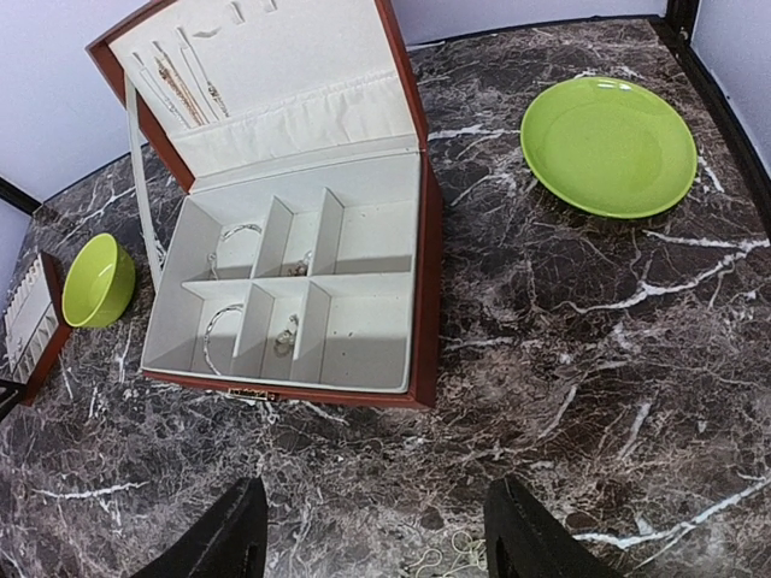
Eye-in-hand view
In the photo, is the box at pixel (x=423, y=301) right or left of the plate at pixel (x=608, y=145)? Return JSON. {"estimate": "left"}
The box at pixel (x=423, y=301) doesn't move. Which direction in the frame, up or down, does the plate at pixel (x=608, y=145) have to travel to reach it? Return JSON. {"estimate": "down"}
